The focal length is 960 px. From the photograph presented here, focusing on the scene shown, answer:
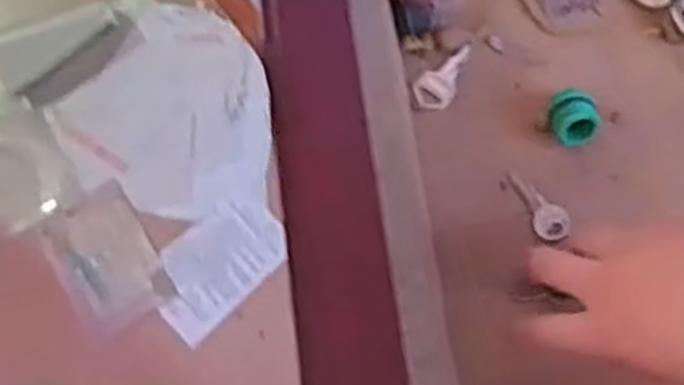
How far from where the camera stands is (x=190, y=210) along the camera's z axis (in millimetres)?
1598

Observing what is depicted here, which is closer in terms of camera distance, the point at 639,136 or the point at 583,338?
the point at 583,338

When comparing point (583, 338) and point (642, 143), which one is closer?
point (583, 338)

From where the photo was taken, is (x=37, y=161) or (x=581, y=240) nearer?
(x=581, y=240)

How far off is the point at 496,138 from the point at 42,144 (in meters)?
1.258

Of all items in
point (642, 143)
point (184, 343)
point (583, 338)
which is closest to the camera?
point (583, 338)

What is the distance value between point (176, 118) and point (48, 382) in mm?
439

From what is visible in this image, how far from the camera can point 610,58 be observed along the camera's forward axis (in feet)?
1.797

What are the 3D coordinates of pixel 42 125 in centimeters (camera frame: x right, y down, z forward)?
(-48.1, -11.4, 167.9)

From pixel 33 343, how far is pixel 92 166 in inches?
11.18

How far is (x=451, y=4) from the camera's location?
566 mm

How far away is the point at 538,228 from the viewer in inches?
20.95

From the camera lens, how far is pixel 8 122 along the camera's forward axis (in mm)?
1697

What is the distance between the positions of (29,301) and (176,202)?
26.3cm

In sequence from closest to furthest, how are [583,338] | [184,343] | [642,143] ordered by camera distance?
[583,338]
[642,143]
[184,343]

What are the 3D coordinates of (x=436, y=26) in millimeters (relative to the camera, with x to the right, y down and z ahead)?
(56, -99, 566)

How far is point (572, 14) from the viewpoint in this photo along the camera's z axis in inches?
21.96

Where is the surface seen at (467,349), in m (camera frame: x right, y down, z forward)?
(0.068, 0.083, 0.520)

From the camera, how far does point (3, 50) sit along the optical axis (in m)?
1.661

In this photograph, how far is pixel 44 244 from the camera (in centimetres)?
163.6

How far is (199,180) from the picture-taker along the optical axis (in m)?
1.601

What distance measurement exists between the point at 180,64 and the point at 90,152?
20.2 cm

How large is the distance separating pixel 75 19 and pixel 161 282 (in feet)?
1.505
